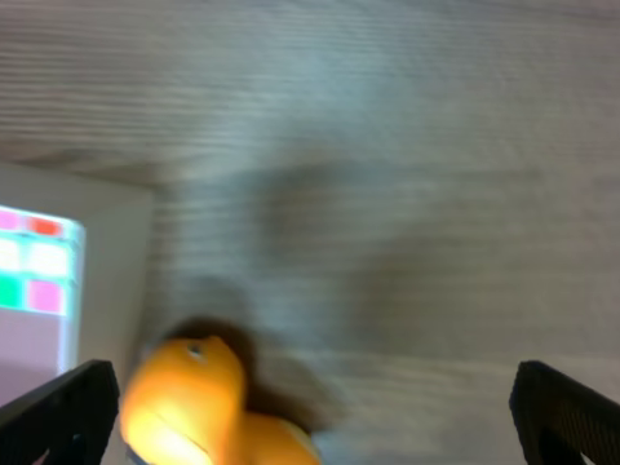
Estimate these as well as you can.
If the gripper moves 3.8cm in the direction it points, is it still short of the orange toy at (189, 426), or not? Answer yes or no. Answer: yes
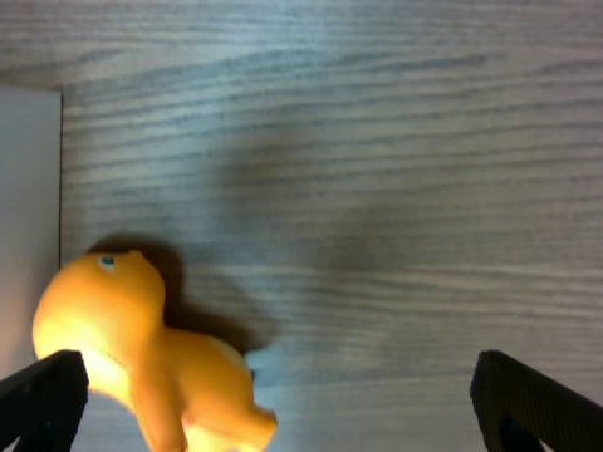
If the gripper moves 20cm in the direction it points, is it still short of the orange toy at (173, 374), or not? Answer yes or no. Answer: no
